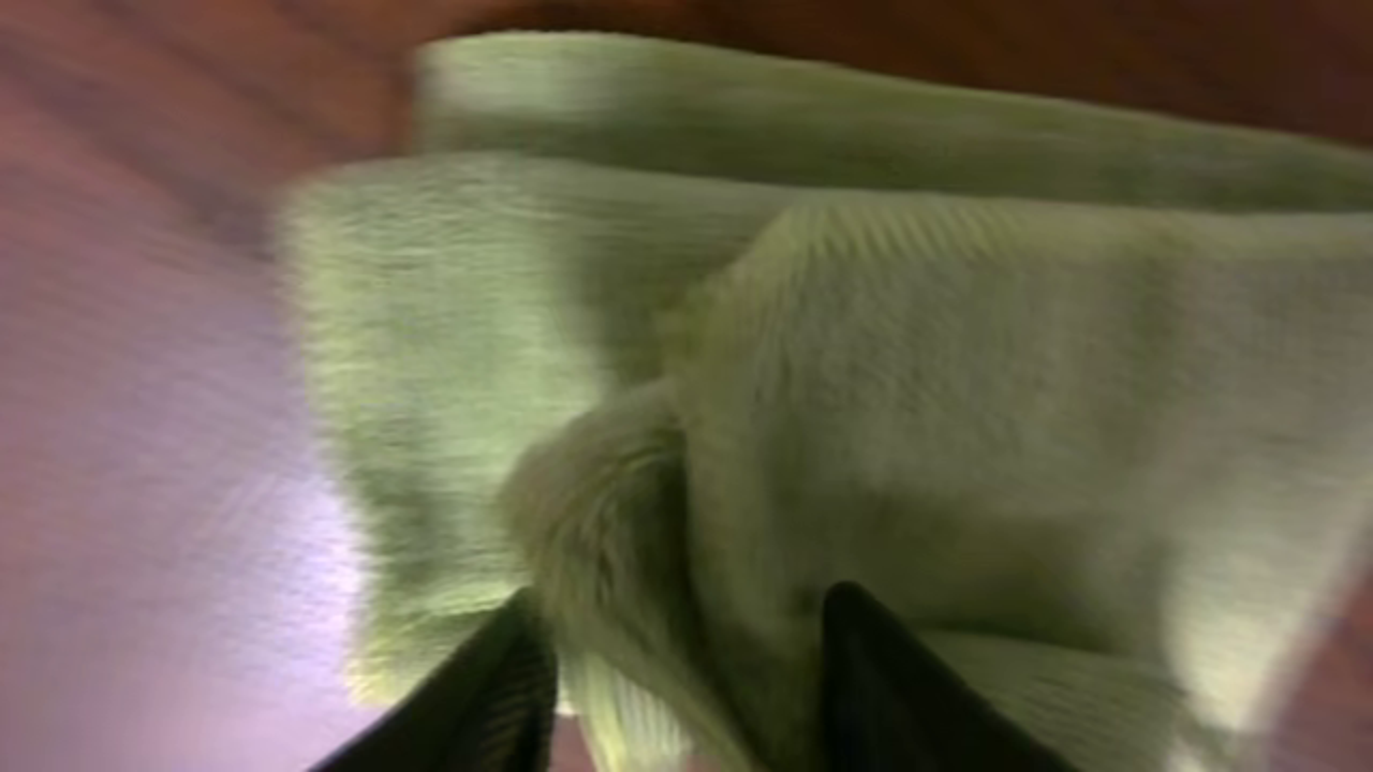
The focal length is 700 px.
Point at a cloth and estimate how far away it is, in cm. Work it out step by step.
Pixel: (1056, 382)
Opposite edges: (318, 402), (1359, 402)
Size in pixels = 1359 − 318 = 1041 px
Physical size ≈ 17.3 cm
Depth = focal length × physical size / size in pixels = 700 × 17.3 / 1041 = 11.6 cm
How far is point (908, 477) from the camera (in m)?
0.111
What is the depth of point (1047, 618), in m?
0.126
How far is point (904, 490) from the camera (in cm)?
11.1
